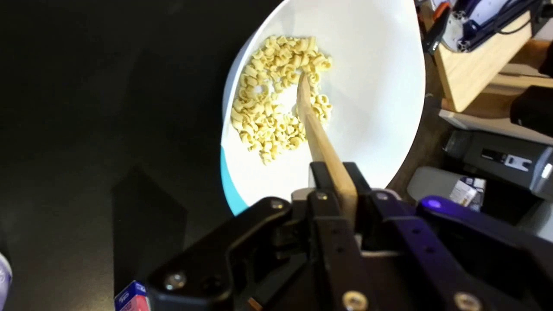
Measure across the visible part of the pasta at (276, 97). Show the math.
Physical span: about 17.5 cm
Edges: (238, 135), (323, 53)
Span in the image = sqrt((323 - 238)^2 + (135 - 53)^2) = 118 px
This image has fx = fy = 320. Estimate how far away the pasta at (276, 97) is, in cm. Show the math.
Depth = focal length * physical span / span in the image = 320 * 17.5 / 118 = 47.5 cm
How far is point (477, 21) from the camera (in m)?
0.641
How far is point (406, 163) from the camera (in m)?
1.876
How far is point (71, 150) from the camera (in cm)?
38.3
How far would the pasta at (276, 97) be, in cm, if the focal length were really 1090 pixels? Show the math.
Depth = focal length * physical span / span in the image = 1090 * 17.5 / 118 = 161.7 cm
